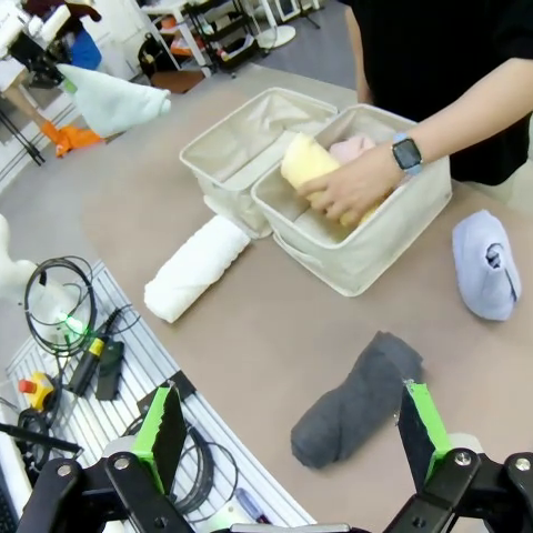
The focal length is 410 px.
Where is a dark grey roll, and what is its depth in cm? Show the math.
Location: (356, 401)
Opposite edges: (303, 464), (410, 346)
Size in pixels = √((410 − 303)² + (464 − 346)²) = 159 px
True size ≈ 21.0 cm
Depth = focal length × true size ÷ size in pixels = 410 × 21.0 ÷ 159 = 54.2 cm
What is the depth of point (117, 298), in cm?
101.5
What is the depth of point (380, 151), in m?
0.559
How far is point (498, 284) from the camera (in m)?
0.483
